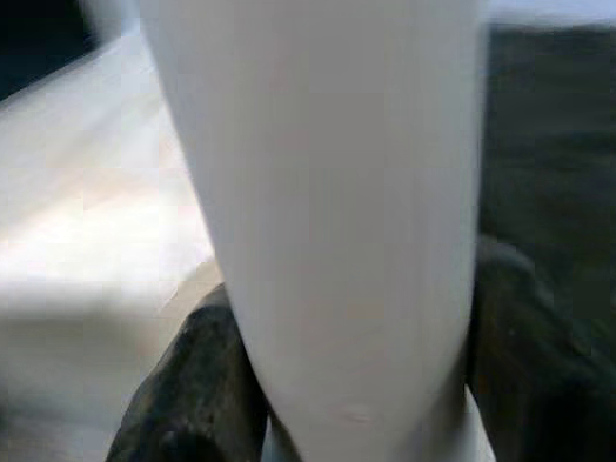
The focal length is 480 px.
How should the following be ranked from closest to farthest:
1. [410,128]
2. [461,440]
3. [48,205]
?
1. [410,128]
2. [461,440]
3. [48,205]

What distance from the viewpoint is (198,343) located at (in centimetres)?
6.5

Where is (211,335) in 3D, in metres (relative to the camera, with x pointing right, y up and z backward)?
(-0.013, -0.014, -0.066)

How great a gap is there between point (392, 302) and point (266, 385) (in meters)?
0.025

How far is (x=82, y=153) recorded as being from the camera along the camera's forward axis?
0.364 m

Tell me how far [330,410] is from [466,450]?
0.096ft

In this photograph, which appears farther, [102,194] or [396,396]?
[102,194]

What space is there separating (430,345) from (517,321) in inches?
0.45

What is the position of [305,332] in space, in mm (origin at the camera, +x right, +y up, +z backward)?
(0, -13, -60)

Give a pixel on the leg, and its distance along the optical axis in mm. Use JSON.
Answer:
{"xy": [333, 201], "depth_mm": 53}

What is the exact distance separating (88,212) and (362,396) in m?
0.287

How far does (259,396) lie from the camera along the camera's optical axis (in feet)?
0.238

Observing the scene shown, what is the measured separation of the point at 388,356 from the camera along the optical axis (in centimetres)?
6.1

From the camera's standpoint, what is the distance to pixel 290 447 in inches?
2.96

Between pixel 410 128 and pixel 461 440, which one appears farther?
pixel 461 440

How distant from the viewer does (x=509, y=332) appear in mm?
62

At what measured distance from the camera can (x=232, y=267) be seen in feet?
0.202

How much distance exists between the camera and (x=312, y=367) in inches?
2.47
